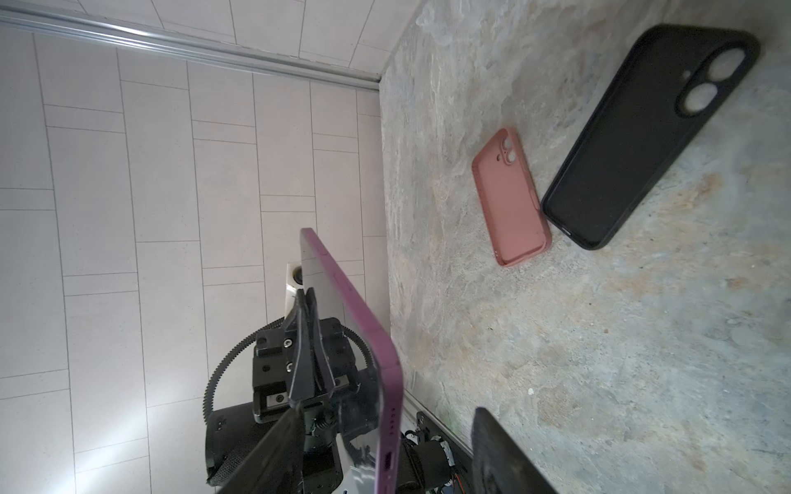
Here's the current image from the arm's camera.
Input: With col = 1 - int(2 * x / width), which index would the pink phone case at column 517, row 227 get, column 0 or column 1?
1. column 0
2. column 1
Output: 1.
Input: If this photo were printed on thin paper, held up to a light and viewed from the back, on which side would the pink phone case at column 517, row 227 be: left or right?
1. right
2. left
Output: 2.
